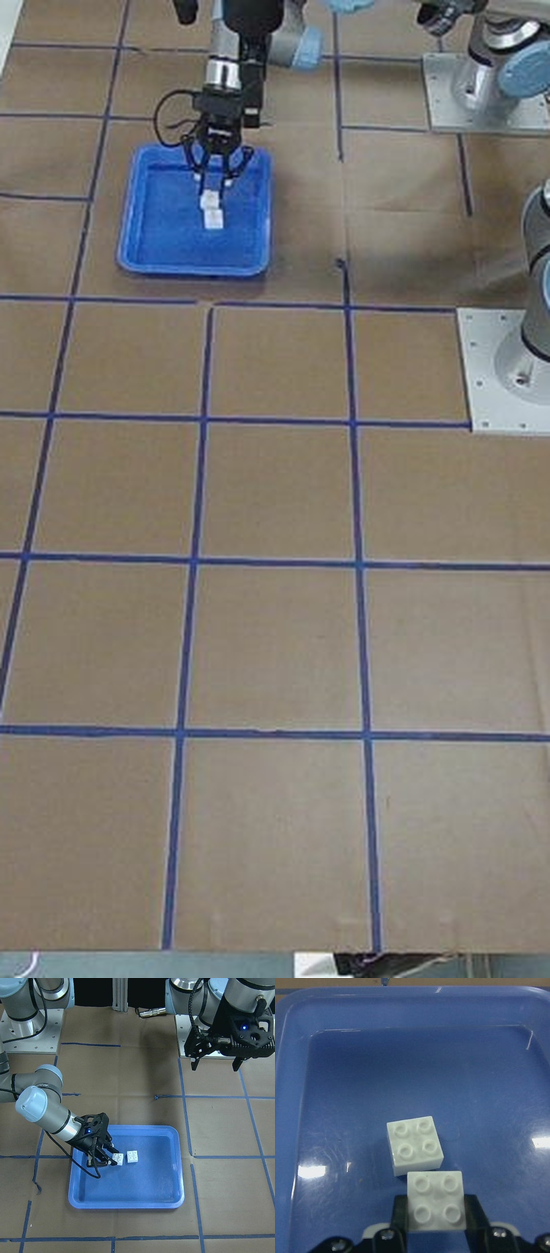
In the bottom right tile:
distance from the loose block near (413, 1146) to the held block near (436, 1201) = 1.6 in.
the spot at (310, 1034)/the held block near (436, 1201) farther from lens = The spot at (310, 1034).
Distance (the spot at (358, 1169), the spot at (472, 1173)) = 3.1 in.
